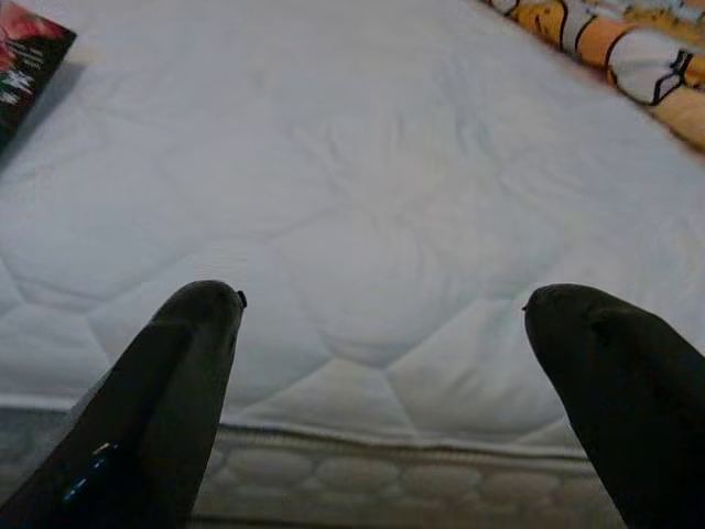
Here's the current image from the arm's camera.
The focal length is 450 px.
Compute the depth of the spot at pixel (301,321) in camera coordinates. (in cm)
29.4 cm
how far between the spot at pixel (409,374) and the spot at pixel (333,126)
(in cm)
23.6 cm
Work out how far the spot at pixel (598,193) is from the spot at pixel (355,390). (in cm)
30.4 cm
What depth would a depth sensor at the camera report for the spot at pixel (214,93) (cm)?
40.9 cm
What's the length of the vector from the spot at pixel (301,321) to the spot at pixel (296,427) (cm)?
7.1 cm
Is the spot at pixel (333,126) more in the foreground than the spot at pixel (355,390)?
nope
